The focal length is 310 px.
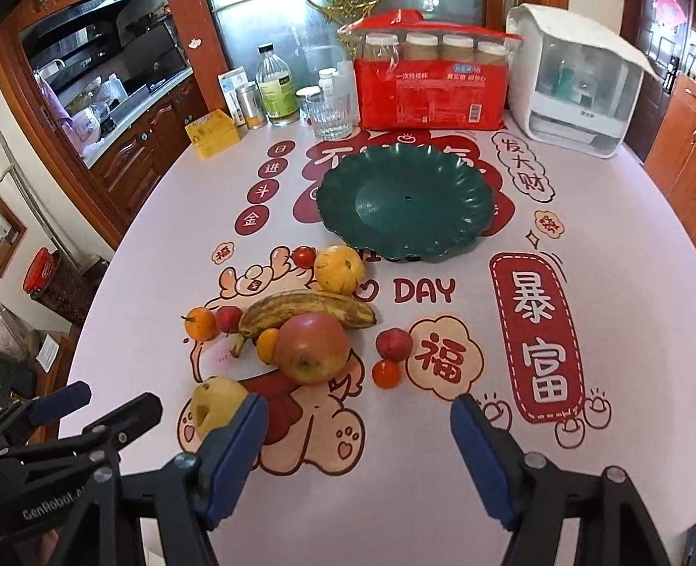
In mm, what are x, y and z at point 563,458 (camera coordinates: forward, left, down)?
(210, -212, 167)

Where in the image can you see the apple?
(312, 347)

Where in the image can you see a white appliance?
(575, 89)

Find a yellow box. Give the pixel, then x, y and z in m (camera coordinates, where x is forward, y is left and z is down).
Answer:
[212,133], at (0.577, 0.298, -0.336)

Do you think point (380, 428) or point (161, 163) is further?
point (161, 163)

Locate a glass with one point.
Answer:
[330, 115]

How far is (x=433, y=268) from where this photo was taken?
354 millimetres

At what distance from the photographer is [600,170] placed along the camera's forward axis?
0.448 meters

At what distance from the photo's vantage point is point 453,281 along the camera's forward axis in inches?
13.40

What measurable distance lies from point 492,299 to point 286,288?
240 millimetres

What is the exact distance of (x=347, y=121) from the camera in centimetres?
53.8

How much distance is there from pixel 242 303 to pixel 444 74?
1.624ft

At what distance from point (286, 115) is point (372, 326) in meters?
0.534

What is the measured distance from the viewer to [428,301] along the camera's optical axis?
1.082 ft

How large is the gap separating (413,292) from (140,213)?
22.51 inches

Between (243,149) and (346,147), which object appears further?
(243,149)

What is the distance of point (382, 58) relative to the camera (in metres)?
0.418

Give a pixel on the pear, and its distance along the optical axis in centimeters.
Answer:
(217, 405), 23.4 centimeters

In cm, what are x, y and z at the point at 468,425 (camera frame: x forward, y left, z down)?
(9.1, -4.1, 4.7)

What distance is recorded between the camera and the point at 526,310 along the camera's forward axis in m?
0.307

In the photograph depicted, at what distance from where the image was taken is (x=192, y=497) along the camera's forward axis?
6.0 centimetres

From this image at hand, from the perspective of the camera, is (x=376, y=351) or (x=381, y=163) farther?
(x=381, y=163)
